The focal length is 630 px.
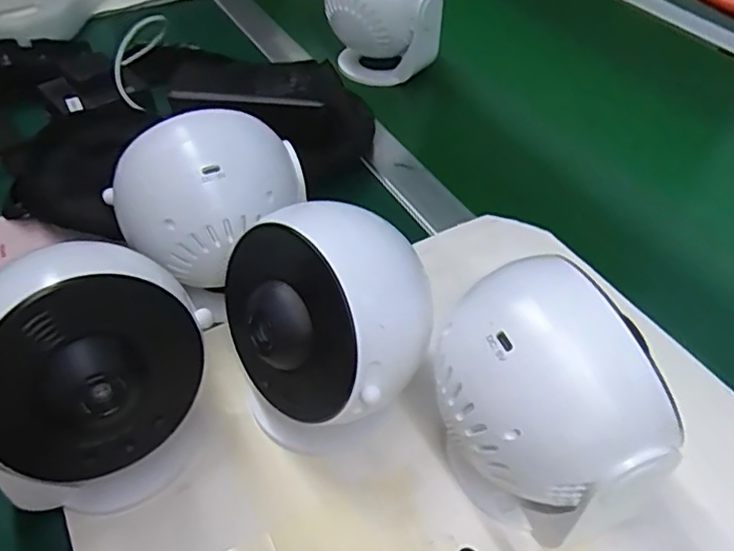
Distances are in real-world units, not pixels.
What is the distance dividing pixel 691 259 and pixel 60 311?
1.402m

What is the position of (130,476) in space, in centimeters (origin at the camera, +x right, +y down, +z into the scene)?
(-12.3, 10.4, 32.4)

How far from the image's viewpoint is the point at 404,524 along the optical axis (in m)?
0.313

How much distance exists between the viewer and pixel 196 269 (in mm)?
350

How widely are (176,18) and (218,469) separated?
1.923 ft

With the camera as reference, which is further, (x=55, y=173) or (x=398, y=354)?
(x=55, y=173)

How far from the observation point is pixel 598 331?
26.5 cm

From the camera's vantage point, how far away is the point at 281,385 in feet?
1.006

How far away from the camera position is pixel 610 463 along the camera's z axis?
0.245m

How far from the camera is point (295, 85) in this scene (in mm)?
487

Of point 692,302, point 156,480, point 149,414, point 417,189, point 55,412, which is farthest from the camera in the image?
point 692,302

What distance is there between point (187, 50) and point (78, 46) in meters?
0.108

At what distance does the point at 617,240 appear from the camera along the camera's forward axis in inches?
58.93

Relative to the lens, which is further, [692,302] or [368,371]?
[692,302]

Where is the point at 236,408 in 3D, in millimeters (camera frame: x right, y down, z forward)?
(-72, 73, 348)

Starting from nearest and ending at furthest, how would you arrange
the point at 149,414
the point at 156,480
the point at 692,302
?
the point at 149,414, the point at 156,480, the point at 692,302

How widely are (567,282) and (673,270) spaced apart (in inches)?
50.83

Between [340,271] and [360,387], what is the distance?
5.1cm

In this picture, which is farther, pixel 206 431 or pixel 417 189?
pixel 417 189

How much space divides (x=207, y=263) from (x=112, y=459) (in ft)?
0.372

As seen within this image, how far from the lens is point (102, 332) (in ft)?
0.886

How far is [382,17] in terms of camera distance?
550mm

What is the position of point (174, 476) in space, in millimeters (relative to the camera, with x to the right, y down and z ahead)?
(-100, 104, 327)
